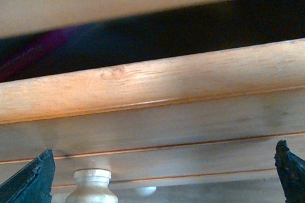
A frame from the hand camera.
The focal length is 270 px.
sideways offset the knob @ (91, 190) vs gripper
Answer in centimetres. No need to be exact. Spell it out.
three centimetres to the left

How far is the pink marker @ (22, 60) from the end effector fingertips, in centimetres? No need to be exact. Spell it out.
seventeen centimetres

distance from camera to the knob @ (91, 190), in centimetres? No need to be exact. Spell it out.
eleven centimetres

